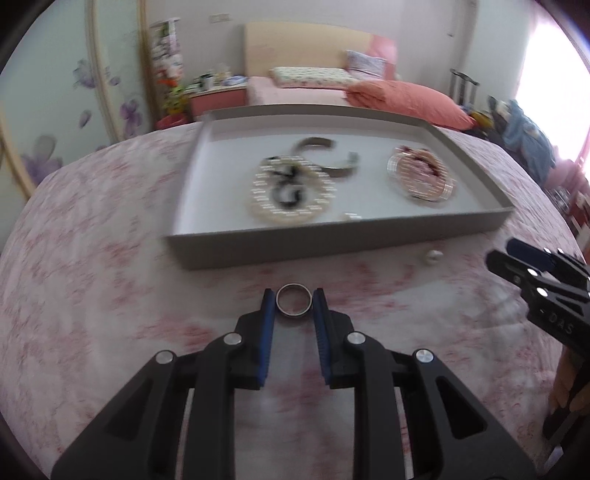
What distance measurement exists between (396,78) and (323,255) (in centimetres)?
260.6

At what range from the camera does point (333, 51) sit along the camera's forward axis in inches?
59.27

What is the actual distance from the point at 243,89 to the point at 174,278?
1.801 metres

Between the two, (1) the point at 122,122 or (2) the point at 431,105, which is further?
(1) the point at 122,122

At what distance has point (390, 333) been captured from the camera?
11.6 centimetres

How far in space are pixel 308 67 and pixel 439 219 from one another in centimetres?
214.9

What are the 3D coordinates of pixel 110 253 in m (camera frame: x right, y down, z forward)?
(-0.147, 0.010, 0.138)

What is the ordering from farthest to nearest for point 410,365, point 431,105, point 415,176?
point 431,105 > point 415,176 > point 410,365

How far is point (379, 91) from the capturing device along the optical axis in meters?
0.945

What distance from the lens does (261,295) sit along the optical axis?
0.423 ft

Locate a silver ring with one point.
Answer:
(293,314)

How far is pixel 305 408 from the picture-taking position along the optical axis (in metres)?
0.090

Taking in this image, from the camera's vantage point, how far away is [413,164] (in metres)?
0.209

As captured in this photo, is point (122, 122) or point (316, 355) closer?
point (316, 355)

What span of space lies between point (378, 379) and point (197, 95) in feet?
6.323

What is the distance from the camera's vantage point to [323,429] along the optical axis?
0.082 m

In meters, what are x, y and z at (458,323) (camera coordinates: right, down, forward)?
(0.113, 0.057, 0.118)

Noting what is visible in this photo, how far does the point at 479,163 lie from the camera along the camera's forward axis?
285 millimetres
